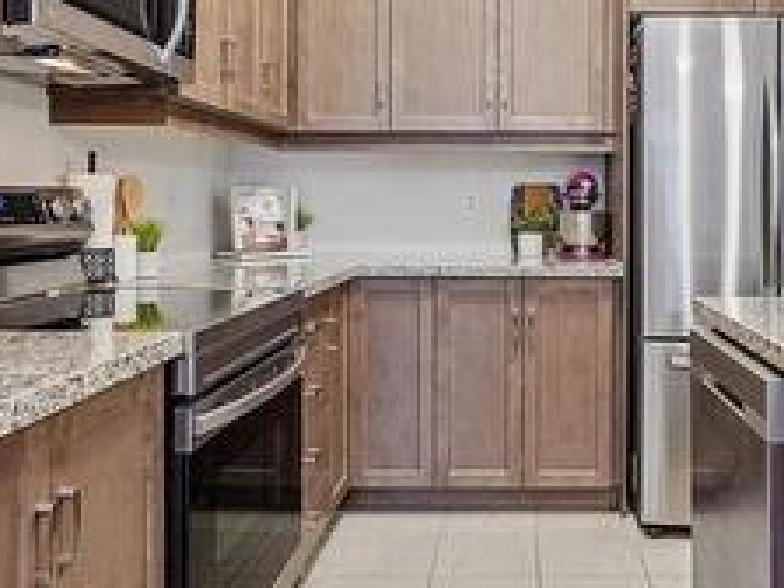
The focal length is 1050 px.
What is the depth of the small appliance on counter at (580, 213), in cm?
401.6
